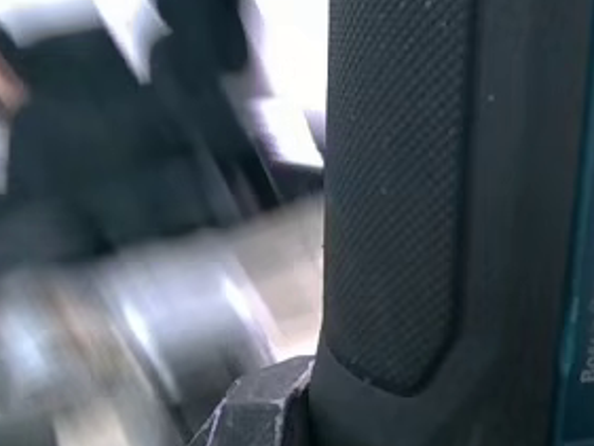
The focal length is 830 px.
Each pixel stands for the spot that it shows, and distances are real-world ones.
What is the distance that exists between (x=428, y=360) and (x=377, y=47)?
0.079 ft

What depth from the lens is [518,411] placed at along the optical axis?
6.2 cm

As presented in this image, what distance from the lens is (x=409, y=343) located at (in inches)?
2.54

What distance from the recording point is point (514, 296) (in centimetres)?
6.0

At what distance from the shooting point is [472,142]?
59 millimetres

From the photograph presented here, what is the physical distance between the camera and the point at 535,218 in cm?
5.8

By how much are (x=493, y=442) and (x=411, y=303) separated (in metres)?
0.013

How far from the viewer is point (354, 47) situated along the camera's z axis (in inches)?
2.57

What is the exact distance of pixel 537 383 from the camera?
0.061 metres

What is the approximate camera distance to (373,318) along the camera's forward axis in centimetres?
6.7

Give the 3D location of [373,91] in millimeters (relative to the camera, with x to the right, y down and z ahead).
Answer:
(6, -10, 64)

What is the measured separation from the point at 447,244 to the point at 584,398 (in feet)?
0.053

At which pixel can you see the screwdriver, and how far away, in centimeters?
(535, 106), 5.7 centimeters

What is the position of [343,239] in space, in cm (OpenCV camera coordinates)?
(0.4, 0.2, 6.9)
